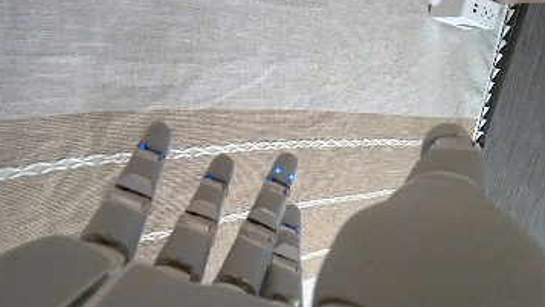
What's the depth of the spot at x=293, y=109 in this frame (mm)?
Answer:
577 mm.
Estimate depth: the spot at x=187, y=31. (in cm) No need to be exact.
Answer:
46 cm.
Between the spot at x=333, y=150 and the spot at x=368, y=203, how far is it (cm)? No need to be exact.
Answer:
17 cm.
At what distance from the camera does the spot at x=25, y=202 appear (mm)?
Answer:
397 mm.
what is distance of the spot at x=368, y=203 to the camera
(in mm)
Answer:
742 mm.
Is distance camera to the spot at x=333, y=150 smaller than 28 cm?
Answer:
No.
